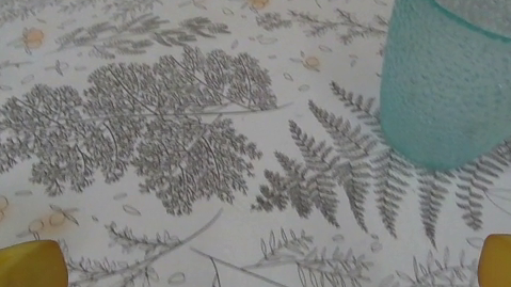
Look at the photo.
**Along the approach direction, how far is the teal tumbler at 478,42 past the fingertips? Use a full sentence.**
Projected onto the approach axis, the distance from the fingertips to the teal tumbler at 478,42 comes to 5.8cm.

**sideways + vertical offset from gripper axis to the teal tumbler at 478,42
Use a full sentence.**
To center the teal tumbler at 478,42 on the tool axis, the gripper moves 6.7cm right and 3.3cm up.

